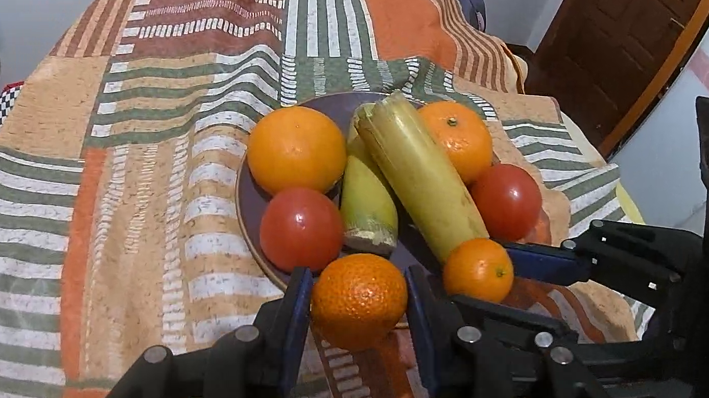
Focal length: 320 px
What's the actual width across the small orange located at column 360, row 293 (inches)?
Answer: about 1.2 in
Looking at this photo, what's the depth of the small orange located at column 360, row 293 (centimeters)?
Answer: about 10.0 cm
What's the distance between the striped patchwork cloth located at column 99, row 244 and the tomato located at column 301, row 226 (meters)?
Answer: about 0.148 m
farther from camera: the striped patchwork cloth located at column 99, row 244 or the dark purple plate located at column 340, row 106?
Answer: the dark purple plate
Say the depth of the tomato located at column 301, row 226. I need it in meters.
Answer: about 0.155 m
